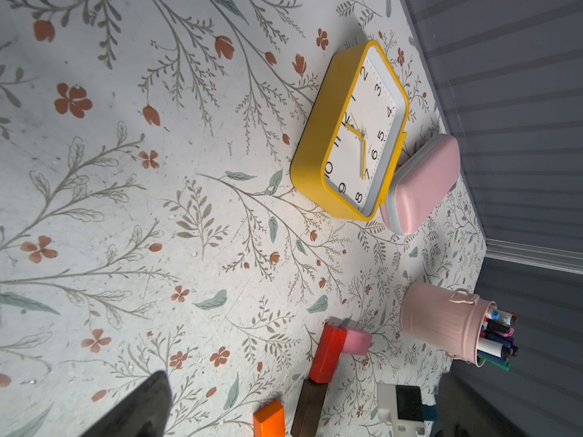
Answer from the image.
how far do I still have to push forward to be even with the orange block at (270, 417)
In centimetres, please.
9.6 cm
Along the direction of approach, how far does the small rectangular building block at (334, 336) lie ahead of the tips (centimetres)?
16.6 cm
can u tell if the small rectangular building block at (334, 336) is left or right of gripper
right
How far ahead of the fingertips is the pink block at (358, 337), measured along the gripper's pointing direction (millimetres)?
190 mm
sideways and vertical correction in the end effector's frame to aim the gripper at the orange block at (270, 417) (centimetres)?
left: 3.5 cm, down: 18.0 cm
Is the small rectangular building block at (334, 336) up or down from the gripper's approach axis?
down
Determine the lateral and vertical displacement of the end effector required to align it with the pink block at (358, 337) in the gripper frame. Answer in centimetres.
right: 6.7 cm, down: 17.9 cm
